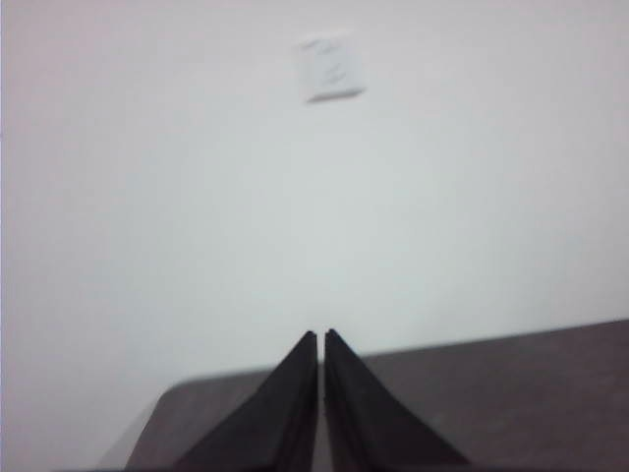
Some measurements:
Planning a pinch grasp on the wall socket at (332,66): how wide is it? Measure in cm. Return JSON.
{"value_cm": 10.2}
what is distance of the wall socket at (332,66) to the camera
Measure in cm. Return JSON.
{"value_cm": 72.1}
